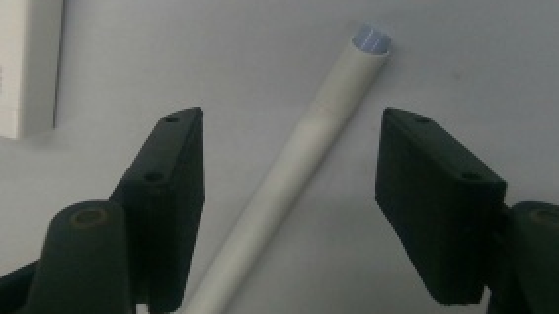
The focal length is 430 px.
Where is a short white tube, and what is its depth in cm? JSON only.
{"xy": [348, 81], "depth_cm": 13.0}
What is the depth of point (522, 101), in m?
0.124
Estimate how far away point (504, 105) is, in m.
0.125
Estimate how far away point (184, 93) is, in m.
0.155
